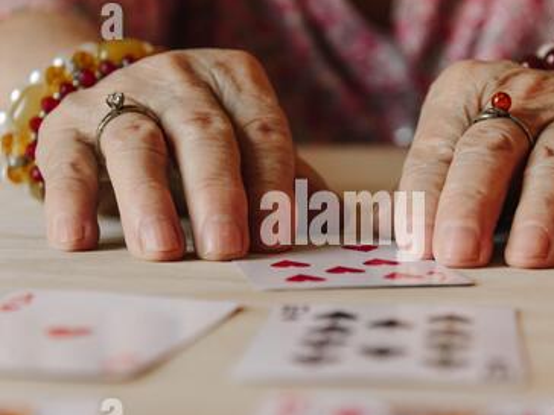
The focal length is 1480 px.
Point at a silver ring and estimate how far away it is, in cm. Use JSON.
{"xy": [117, 111], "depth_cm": 52.7}
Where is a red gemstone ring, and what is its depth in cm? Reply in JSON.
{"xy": [503, 113], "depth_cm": 52.0}
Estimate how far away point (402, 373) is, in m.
0.388
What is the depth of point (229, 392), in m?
0.383
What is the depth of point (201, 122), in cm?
51.7
